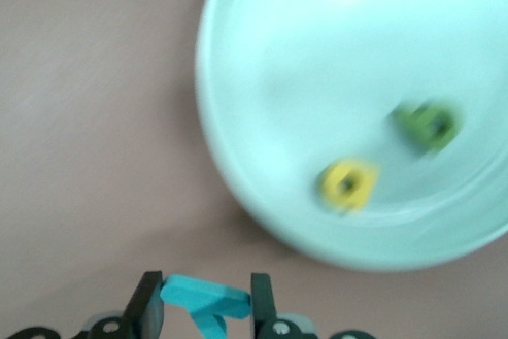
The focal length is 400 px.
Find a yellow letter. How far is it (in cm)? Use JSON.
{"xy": [347, 183], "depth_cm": 21.2}
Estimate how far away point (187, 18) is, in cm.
19.7
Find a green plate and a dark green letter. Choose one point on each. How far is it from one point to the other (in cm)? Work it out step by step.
Green plate: pixel (335, 27), depth ≈ 19.8 cm
Dark green letter: pixel (428, 125), depth ≈ 20.7 cm
Difference in the image plane ≈ 7.0 cm
Depth difference = 20.7 − 19.8 = 0.9 cm
Distance = √(difference in the image plane² + depth difference²) = √(7.0² + 0.9²) = 7.1 cm
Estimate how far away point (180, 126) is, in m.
0.207
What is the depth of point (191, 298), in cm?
14.7
